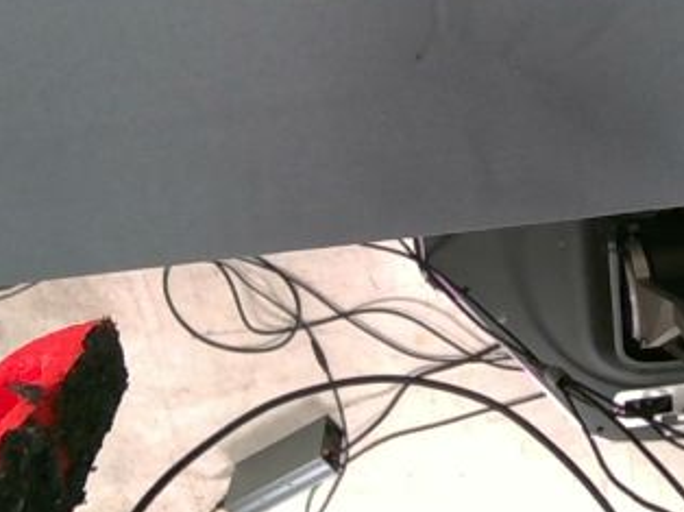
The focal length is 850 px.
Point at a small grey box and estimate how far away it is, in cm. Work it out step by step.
Pixel: (288, 467)
Opposite edges: (271, 445), (296, 494)
Size in the image = √((296 - 271)² + (494 - 445)²) = 55 px
Physical size ≈ 11.5 cm
Depth = focal length · physical size / size in the image = 850 · 11.5 / 55 = 177.7 cm
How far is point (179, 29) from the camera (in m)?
0.273
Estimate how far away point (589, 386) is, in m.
1.149
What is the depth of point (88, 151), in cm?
29.1
